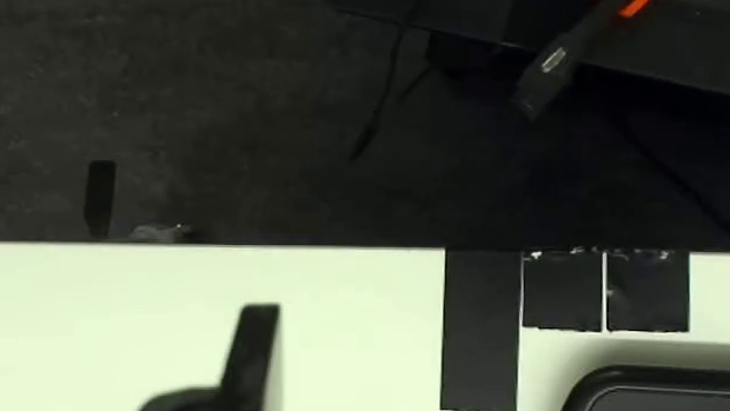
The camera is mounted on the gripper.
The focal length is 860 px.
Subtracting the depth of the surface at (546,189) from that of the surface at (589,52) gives -79 centimeters.
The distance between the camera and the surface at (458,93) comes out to 137 centimeters.
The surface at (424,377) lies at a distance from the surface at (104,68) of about 107 centimeters.
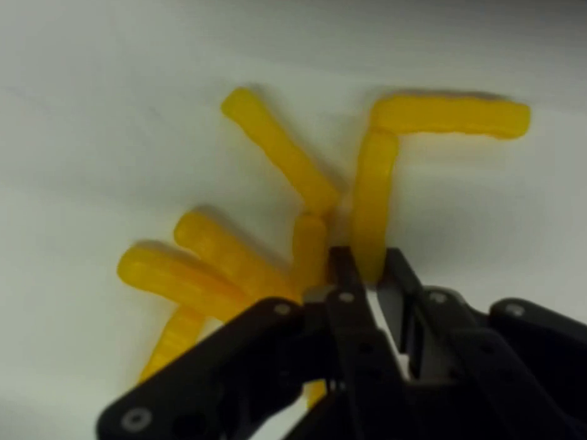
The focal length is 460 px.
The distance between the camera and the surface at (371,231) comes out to 16 centimeters.
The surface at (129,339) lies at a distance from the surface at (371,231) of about 11 centimeters.
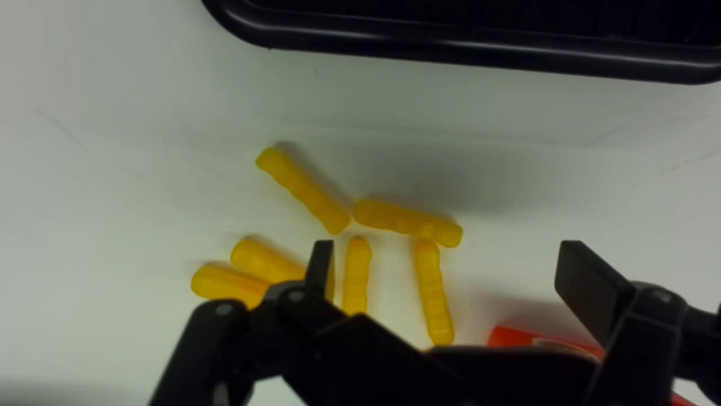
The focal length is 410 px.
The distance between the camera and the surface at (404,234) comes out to 21 centimeters.
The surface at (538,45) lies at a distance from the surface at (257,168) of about 14 centimeters.
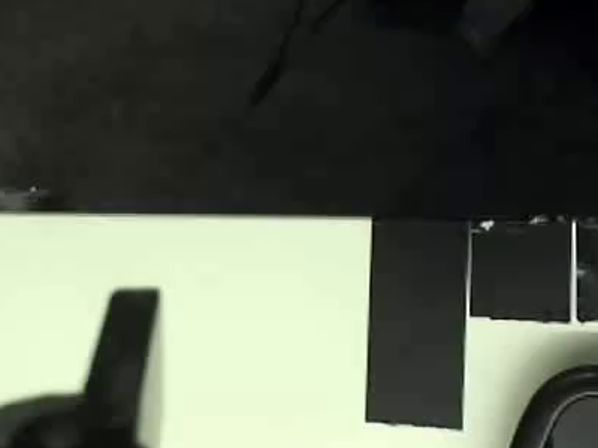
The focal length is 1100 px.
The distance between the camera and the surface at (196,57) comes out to 140 centimeters.
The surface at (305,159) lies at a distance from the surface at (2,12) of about 45 centimeters.
